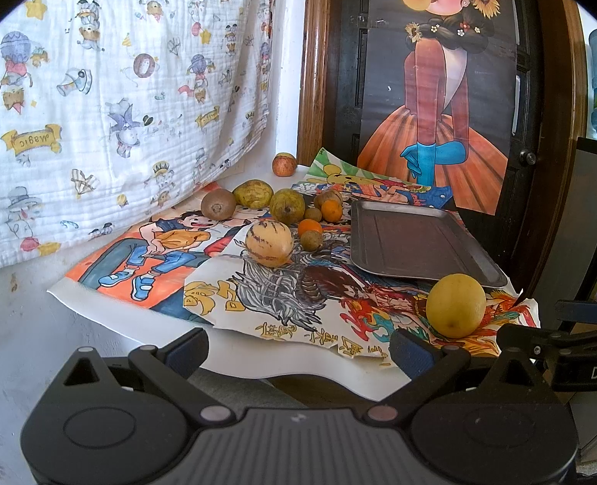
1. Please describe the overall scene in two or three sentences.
A collection of assorted fruit and a dark metal tray rest on a surface covered with colourful illustrated posters. A white cloth printed with cartoon figures hangs on the left, and a poster of a figure in an orange skirt is fixed to a dark door behind. A black two-jawed gripper is visible in the foreground.
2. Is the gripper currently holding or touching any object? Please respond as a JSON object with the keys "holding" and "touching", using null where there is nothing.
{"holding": null, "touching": null}
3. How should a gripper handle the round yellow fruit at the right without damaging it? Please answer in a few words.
Grip gently around its sides.
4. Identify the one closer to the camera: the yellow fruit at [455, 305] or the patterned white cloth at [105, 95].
the yellow fruit
